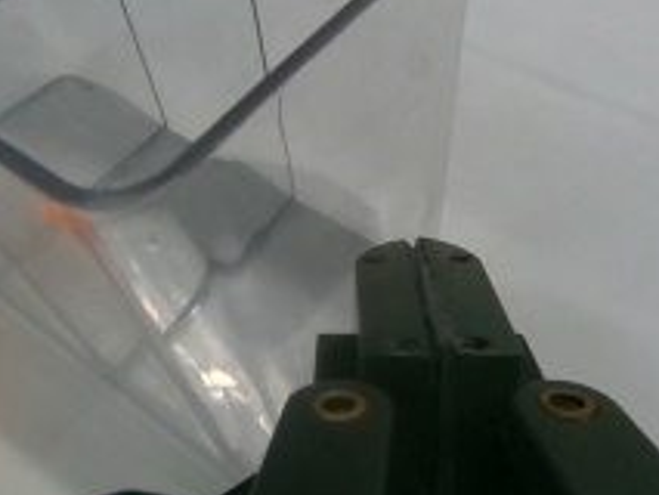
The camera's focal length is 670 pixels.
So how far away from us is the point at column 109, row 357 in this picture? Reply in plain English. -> I'd say 4.7in.
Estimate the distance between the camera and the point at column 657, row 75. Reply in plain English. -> Roughly 7.1in.
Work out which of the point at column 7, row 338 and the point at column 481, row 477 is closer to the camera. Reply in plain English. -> the point at column 481, row 477
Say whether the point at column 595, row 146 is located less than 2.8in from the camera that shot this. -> no
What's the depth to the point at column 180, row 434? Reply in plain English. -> Somewhere near 4.7in.
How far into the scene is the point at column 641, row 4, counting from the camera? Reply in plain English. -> I'd estimate 7.8in.
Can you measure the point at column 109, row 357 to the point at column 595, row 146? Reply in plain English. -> About 4.9in.
